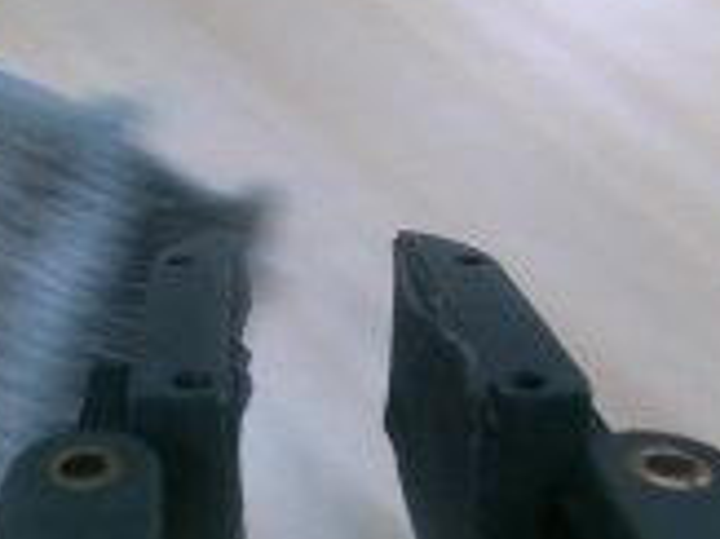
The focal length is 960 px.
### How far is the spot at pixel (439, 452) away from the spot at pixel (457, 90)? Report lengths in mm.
approx. 108 mm

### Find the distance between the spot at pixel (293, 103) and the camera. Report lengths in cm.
approx. 17.4 cm

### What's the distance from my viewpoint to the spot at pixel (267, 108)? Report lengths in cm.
approx. 17.3 cm

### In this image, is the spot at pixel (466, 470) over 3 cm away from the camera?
yep

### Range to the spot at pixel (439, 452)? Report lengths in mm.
approx. 83 mm

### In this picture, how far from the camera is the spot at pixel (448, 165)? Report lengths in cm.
approx. 16.8 cm

